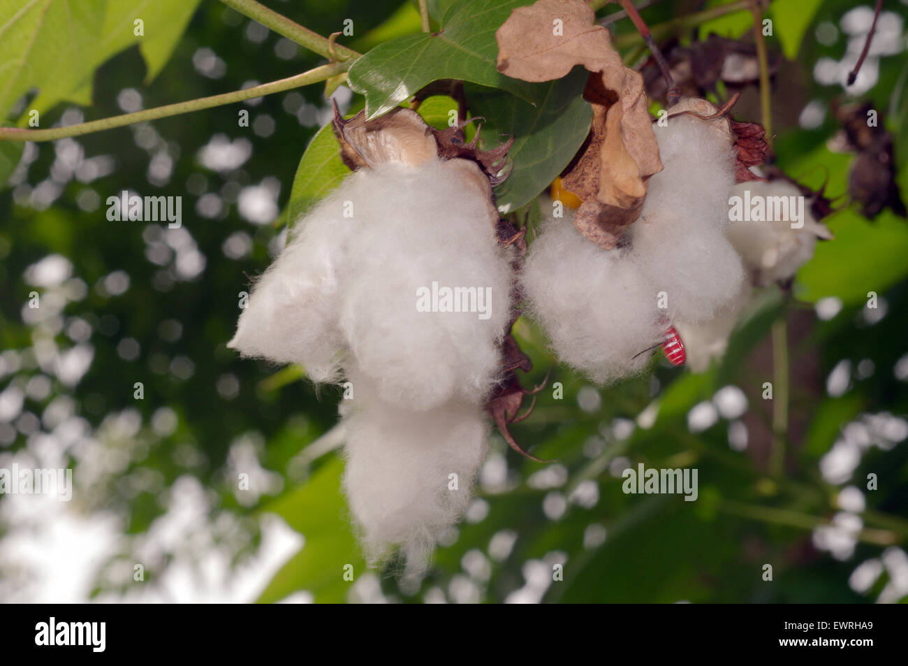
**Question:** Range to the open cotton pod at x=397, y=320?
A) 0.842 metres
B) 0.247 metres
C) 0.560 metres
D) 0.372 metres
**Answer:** B

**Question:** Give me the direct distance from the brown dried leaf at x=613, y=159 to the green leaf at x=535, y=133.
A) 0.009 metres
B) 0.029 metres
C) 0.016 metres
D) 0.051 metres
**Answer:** B

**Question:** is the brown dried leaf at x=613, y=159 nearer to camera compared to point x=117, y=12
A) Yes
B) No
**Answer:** A

